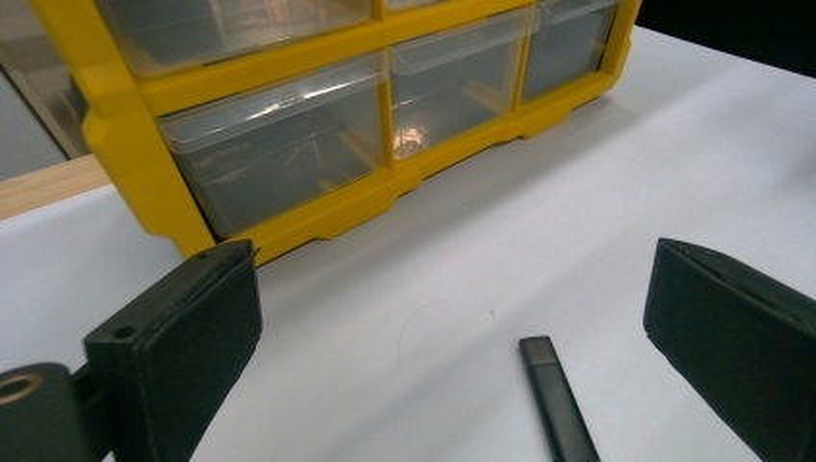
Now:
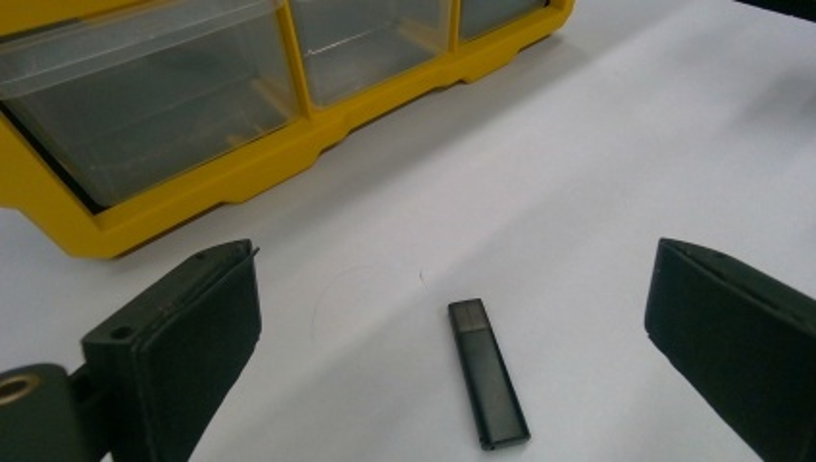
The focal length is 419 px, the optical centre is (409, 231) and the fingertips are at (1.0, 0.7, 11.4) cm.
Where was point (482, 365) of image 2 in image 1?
[553, 396]
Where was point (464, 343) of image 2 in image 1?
[536, 375]
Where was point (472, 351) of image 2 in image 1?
[544, 382]
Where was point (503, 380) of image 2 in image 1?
[573, 410]
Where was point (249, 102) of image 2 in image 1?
[337, 152]
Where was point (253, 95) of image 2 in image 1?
[340, 145]
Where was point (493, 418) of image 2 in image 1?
[566, 443]
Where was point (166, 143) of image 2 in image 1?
[275, 187]
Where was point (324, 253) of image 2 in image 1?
[404, 288]
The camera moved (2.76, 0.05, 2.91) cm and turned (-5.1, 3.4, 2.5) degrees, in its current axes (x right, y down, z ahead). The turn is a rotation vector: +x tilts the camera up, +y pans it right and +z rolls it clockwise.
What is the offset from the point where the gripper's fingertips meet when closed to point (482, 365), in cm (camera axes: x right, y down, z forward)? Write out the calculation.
Same point in image 1: (553, 396)
Lens distortion: small
With the camera's turn undone = (553, 396) rotated by (5.1, -3.4, -2.5) degrees = (528, 346)
Shift in x = 528 - 482 = 46 px
Pixels from centre = 528 - 409 = 119 px
Depth = (focal length · move right - pixels from centre · move ahead) / shift = (419 · 2.76 - 119 · 2.91) / 46 = (1156.44 - 346.29) / 46 = 810.15 / 46 = 17.6 cm
Right of the camera = (x - centre x) · depth / focal length = (482 - 409) · 17.6 / 419 = 3.1 cm
Down from the camera = (y - centre y) · depth / focal length = (365 - 231) · 17.6 / 419 = 5.6 cm
From the fingertips = (right, down, depth) - fingertips = (3.1, 5.6, 17.6) - (1.0, 0.7, 11.4) = (2.1, 4.9, 6.2) cm
Between the fingers? no
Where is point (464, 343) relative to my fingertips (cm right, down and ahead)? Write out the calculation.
Same point in image 1: (536, 375)
Lens distortion: small
With the camera's turn undone = (536, 375) rotated by (5.1, -3.4, -2.5) degrees = (512, 328)
Shift in x = 512 - 464 = 48 px
Pixels from centre = 512 - 409 = 103 px
Depth = (focal length · move right - pixels from centre · move ahead) / shift = (419 · 2.76 - 103 · 2.91) / 48 = (1156.44 - 299.73) / 48 = 856.71 / 48 = 17.8 cm
Right of the camera = (x - centre x) · depth / focal length = (464 - 409) · 17.8 / 419 = 2.3 cm
Down from the camera = (y - centre y) · depth / focal length = (343 - 231) · 17.8 / 419 = 4.8 cm
From the fingertips = (right, down, depth) - fingertips = (2.3, 4.8, 17.8) - (1.0, 0.7, 11.4) = (1.3, 4.1, 6.4) cm
Between the fingers? no
